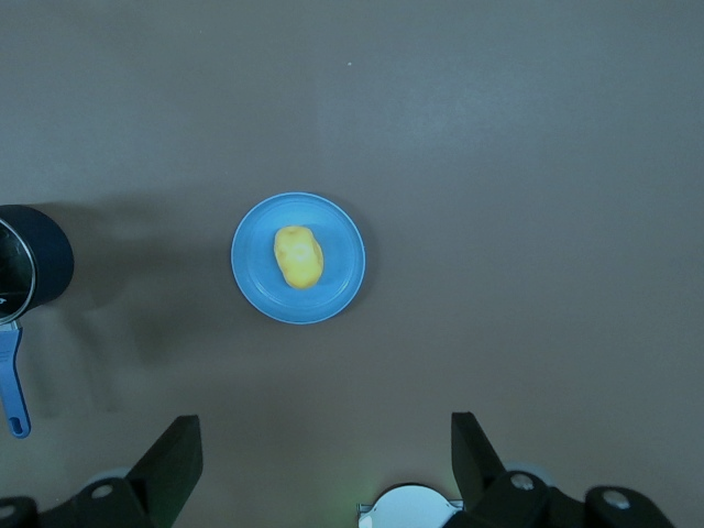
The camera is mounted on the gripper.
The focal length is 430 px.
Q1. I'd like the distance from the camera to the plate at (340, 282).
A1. 63.3 cm

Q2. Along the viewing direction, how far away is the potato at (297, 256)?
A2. 57.4 cm

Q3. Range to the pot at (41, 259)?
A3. 58.8 cm

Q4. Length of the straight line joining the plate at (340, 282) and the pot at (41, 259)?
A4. 42.0 cm

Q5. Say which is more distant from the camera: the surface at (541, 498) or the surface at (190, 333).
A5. The surface at (190, 333)

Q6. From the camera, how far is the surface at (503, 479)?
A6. 10.7 cm

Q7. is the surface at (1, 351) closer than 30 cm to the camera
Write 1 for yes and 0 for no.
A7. 0

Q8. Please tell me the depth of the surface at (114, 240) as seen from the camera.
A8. 64.8 cm

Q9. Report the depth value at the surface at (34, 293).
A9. 58.8 cm

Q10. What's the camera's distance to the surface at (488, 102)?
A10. 57.9 cm

